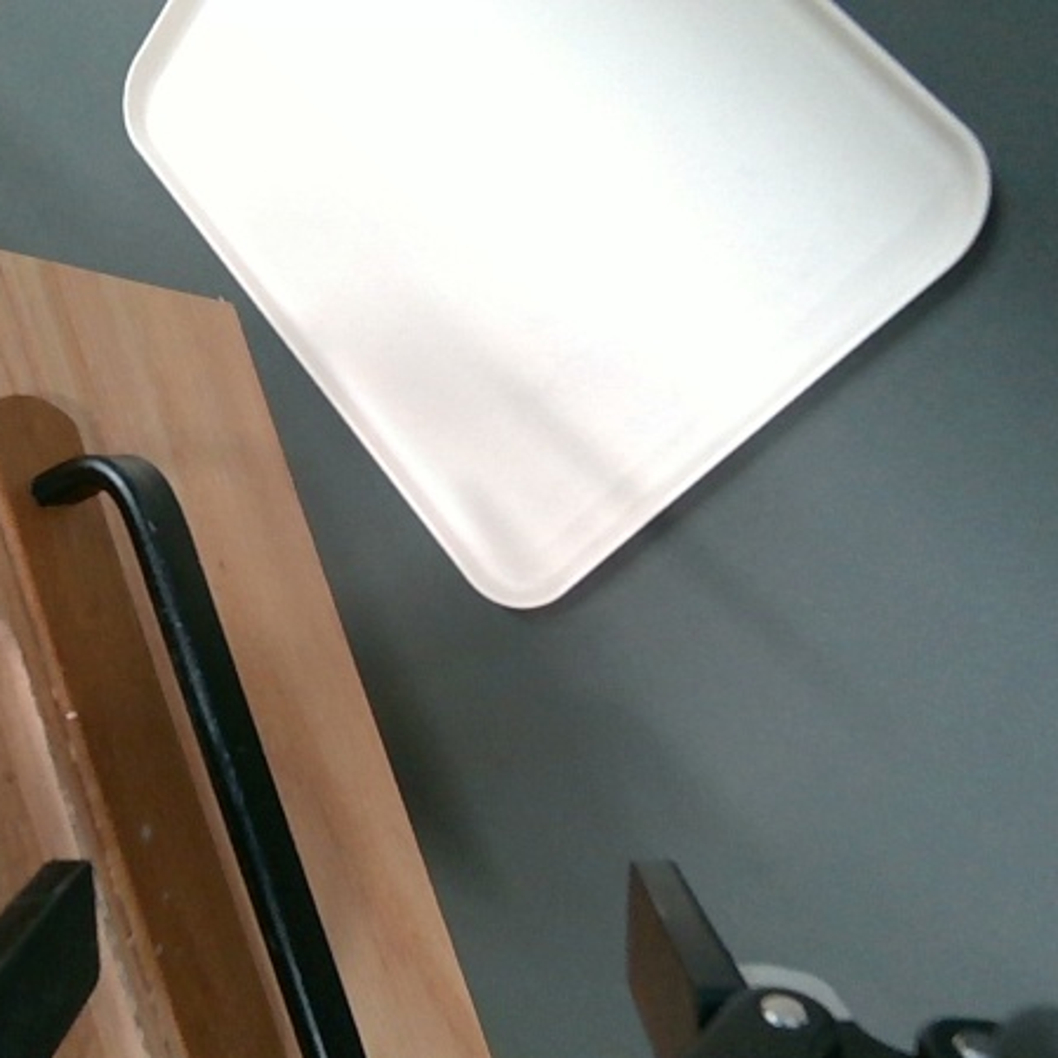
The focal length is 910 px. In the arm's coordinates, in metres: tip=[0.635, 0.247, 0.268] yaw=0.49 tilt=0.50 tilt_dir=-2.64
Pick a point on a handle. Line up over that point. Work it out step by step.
Handle: at (222, 755)
Where the gripper would land: (700, 602)
Offset right in the picture ≈ -0.034 m
Offset up in the picture ≈ 0.015 m, ignoring height (the point only appears below the landing spot because of the viewpoint)
Picture right, in the arm's axes = (cos(yaw), sin(yaw)) = (cos(0.49), sin(0.49)) = (0.882, 0.471)
Picture up, in the arm's axes = (-sin(yaw), cos(yaw)) = (-0.471, 0.882)
Move = offset right * picture right + offset up * picture up = -0.034 * (0.882, 0.471) + 0.015 * (-0.471, 0.882) = (-0.037, -0.003) m
New position = tip + move = (0.635, 0.247) + (-0.037, -0.003) = (0.598, 0.244) m
Length of the move = sqrt((-0.037)^2 + (-0.003)^2) = 0.037 m
Lined up before moving (within 0.02 m)? 0.037 >= 0.02, so no
